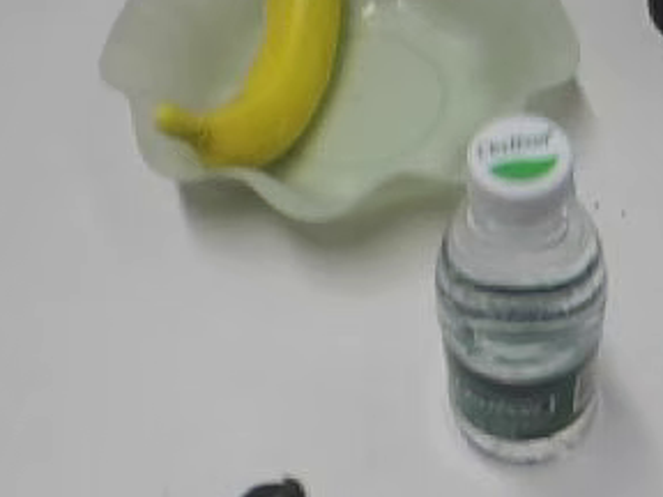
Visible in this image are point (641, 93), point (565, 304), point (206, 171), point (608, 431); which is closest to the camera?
point (565, 304)

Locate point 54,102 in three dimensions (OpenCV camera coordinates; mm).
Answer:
(-137, -73, 591)

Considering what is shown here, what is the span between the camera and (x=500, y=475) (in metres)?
0.44

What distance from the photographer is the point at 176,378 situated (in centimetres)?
49.2

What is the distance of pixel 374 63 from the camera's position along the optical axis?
574mm

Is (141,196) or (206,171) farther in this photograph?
(141,196)

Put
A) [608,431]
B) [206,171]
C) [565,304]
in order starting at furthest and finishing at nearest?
[206,171] → [608,431] → [565,304]

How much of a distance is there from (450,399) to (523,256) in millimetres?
120

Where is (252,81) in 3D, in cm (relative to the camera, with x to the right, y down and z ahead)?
(-3.6, -7.6, 52.9)

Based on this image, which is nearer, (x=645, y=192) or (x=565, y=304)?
(x=565, y=304)

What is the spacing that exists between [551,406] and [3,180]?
0.987 ft

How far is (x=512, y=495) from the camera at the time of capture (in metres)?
0.44

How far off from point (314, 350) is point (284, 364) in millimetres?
14

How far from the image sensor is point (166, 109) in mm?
483

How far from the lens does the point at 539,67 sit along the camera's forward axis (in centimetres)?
51.1

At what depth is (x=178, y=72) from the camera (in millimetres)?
552

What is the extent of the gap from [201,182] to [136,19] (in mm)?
81

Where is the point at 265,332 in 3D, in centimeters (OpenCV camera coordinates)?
(-2.8, 3.6, 49.8)

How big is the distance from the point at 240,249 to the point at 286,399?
0.266 ft

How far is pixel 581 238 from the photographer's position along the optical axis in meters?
0.35

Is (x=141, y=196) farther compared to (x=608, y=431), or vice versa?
(x=141, y=196)

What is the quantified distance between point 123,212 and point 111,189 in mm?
16

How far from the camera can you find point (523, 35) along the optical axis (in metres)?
0.53
